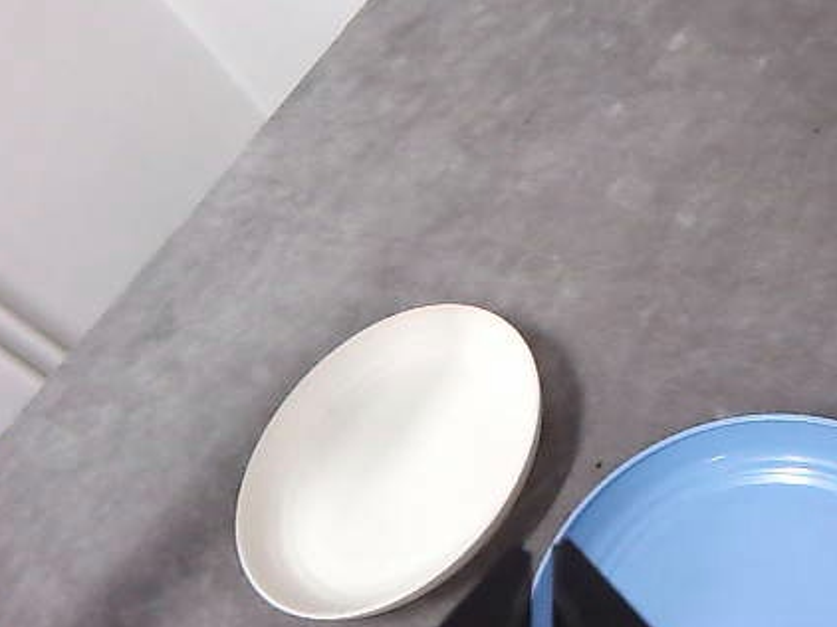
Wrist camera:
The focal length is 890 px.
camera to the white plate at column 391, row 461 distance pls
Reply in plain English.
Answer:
The camera's distance to the white plate at column 391, row 461 comes out to 52.0 centimeters.
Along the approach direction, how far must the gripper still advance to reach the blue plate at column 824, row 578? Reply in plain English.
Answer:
In the pointing direction, the distance still to close between the jaws and the blue plate at column 824, row 578 is 20.7 centimeters.
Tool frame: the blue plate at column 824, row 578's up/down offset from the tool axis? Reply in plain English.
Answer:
In the eye-in-hand camera, the up/down gap between the gripper's aim and the blue plate at column 824, row 578 is 14.6 centimeters down.
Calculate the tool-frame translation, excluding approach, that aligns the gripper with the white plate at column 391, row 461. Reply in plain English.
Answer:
To center the white plate at column 391, row 461 on the tool axis, the gripper moves 8.5 centimeters left and 17.2 centimeters down.
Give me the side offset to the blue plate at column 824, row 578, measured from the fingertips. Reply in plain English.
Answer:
Taken left-right from the claw, the blue plate at column 824, row 578 is located 11.7 centimeters right.
